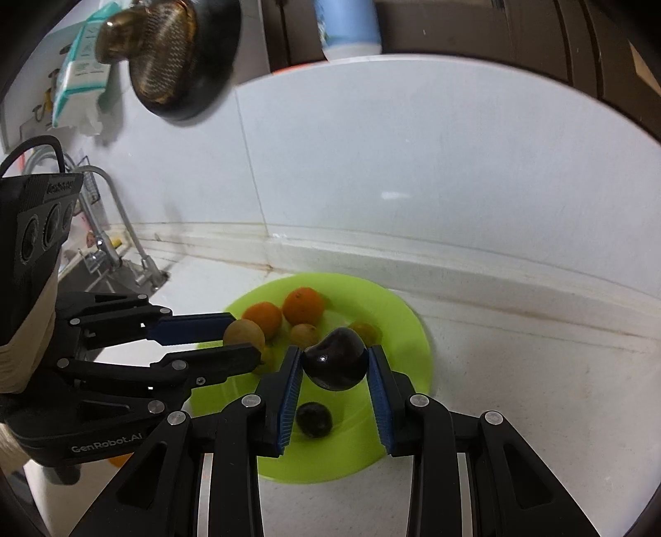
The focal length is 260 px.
(1) To get the plate at [352, 446] to the dark fruit at [336, 364], which way does it have to go in the frame: down or up?
Solution: up
(2) Is the dark fruit at [336, 364] narrow enough to go between the gripper's fingers at their full opening of 70 millimetres?
Solution: yes
